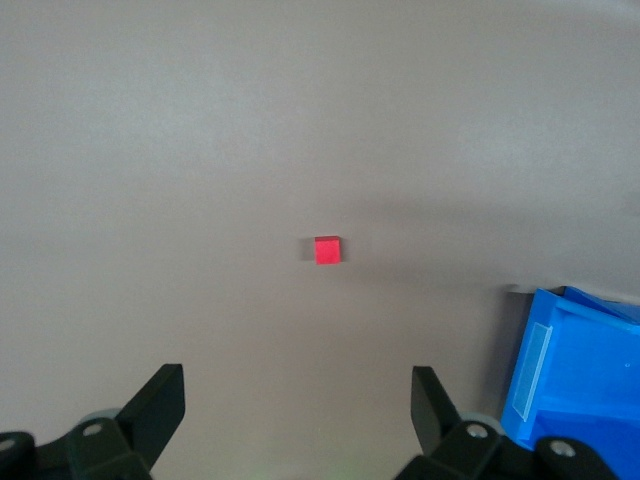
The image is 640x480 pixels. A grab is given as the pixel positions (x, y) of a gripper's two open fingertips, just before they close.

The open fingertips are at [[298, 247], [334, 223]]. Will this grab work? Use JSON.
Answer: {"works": false, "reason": "slips"}

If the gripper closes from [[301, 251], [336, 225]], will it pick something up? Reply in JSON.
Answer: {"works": false, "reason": "slips"}

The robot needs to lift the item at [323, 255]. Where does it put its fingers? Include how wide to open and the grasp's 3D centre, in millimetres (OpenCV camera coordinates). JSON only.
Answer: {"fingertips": [[309, 249], [345, 247]], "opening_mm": 53, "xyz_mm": [6, 7, 585]}

